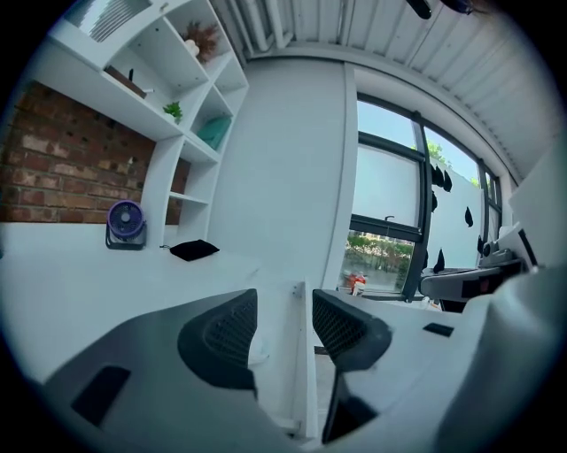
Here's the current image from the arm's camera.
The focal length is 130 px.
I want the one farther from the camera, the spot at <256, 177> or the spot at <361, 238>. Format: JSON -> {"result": "spot at <361, 238>"}
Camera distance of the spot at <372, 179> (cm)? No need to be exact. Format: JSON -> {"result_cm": 110}
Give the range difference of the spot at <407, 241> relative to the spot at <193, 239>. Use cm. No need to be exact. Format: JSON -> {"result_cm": 39}
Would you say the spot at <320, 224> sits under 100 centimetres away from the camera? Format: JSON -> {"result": true}
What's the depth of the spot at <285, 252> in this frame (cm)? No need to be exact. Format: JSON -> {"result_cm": 82}
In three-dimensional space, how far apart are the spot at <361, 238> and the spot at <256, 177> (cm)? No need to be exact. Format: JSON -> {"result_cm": 100}
